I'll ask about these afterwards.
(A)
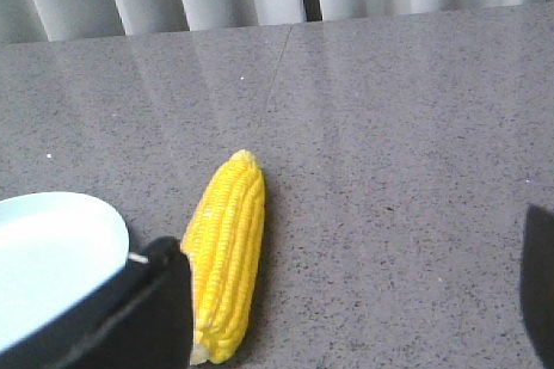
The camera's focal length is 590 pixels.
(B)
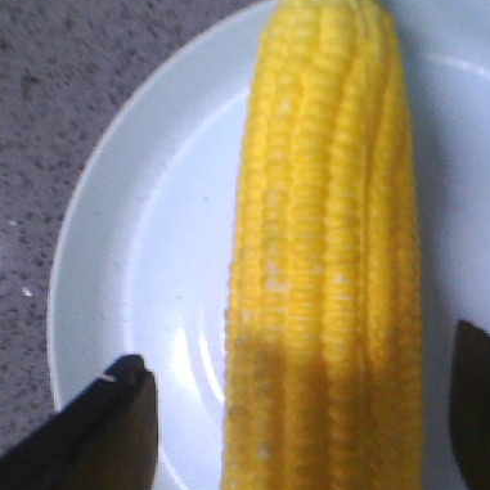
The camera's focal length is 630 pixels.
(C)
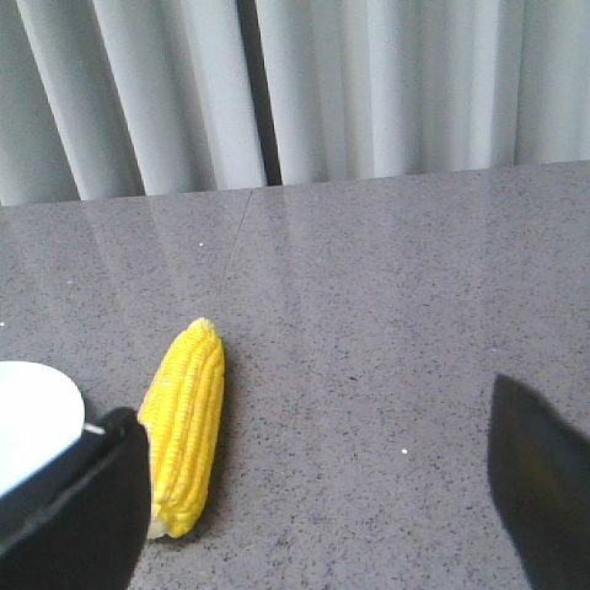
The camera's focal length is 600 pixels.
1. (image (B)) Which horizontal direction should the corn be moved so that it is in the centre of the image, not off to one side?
left
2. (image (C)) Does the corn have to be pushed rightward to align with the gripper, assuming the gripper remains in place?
yes
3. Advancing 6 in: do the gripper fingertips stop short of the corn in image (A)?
yes
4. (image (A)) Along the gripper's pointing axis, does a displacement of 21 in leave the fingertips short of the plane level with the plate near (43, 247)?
no
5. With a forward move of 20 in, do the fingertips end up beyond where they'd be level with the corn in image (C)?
yes
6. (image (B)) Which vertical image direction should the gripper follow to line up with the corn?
down
